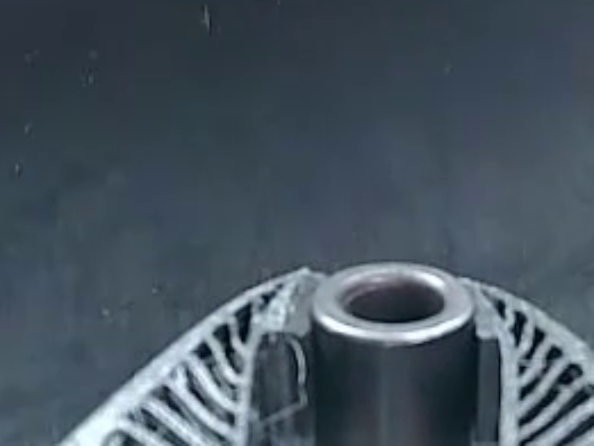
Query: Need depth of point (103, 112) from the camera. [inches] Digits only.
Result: 12.6
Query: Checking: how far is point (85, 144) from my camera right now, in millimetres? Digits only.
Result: 313
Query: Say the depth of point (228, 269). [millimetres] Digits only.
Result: 280
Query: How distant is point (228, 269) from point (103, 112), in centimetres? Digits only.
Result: 7.3
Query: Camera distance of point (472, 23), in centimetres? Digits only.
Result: 32.8
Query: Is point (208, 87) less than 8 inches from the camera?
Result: no
